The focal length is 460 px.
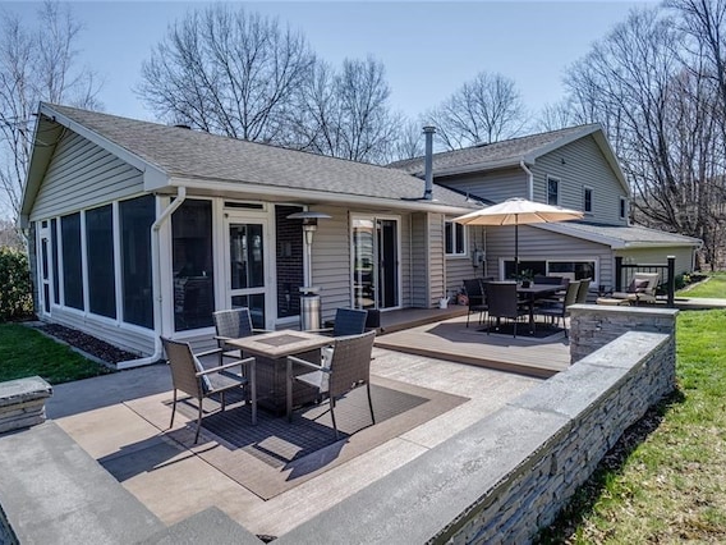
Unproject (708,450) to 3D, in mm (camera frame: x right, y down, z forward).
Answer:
(2551, 1316, 3470)

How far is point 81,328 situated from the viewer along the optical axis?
30.0 feet

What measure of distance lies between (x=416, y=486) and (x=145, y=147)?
6.41 metres

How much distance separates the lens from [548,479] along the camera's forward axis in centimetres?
254

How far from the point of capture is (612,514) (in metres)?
2.73

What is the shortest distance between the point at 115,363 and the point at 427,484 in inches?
234

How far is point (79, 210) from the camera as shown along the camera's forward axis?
8.61 meters

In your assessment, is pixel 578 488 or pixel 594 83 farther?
pixel 594 83

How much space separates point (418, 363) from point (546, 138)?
11.0 metres

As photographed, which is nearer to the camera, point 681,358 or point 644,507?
point 644,507

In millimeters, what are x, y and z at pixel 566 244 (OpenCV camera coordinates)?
(4966, -671, 11363)

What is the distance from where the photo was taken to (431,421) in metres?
4.12

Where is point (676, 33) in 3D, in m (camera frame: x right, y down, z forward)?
(15.37, -11.69, 22.99)

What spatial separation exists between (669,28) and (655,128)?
4.78m

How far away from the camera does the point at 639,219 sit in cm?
2731

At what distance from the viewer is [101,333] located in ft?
27.0

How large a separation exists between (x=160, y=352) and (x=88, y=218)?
3575 mm

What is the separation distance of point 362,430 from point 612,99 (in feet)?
92.3

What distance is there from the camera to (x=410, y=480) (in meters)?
1.96

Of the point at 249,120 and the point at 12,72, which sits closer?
the point at 12,72

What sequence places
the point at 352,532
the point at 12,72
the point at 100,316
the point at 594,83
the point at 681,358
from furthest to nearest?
1. the point at 594,83
2. the point at 12,72
3. the point at 100,316
4. the point at 681,358
5. the point at 352,532

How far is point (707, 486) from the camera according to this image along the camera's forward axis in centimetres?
301

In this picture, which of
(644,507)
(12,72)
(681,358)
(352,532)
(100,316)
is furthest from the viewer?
(12,72)
